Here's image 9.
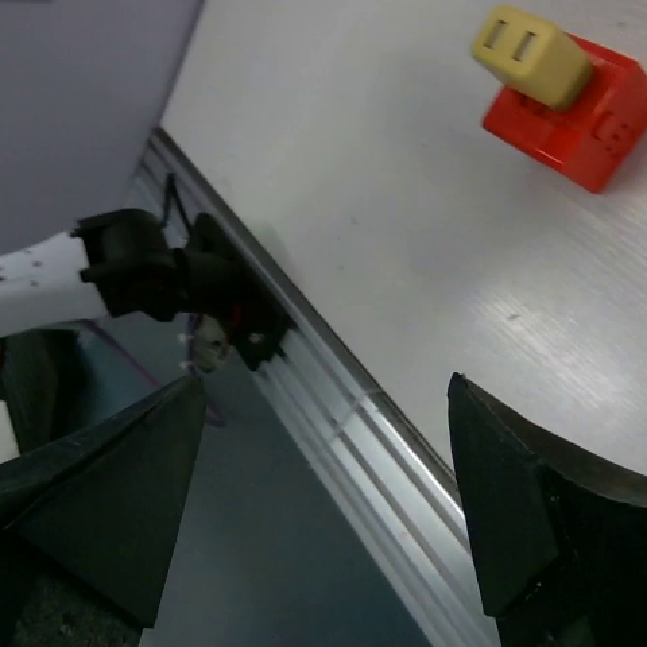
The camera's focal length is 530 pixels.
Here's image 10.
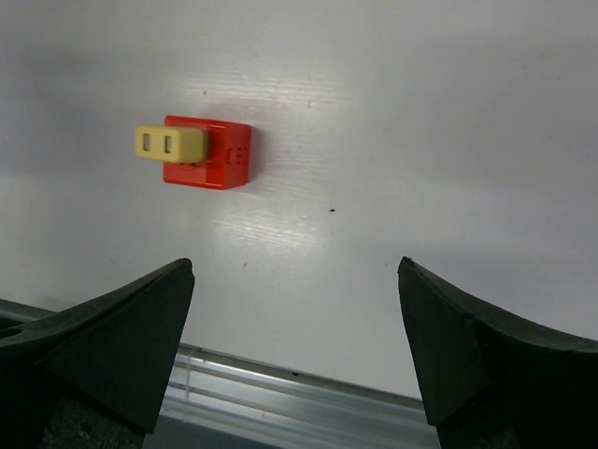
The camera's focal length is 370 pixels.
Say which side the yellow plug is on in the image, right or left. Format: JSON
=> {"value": "left"}
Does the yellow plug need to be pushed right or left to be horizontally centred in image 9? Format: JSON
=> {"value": "left"}
